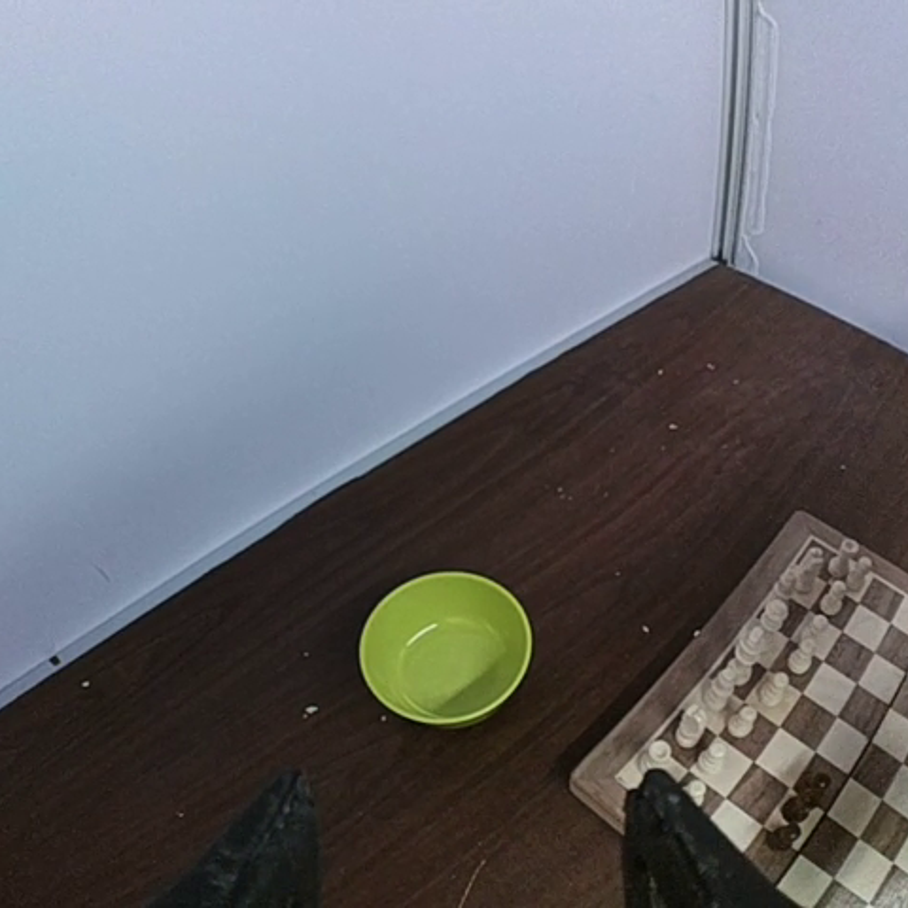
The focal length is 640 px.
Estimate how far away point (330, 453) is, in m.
0.599
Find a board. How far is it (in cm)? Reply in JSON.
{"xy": [867, 719], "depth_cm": 34.4}
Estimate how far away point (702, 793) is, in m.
0.330
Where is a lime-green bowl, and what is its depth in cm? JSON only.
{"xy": [445, 642], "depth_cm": 44.4}
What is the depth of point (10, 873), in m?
0.336
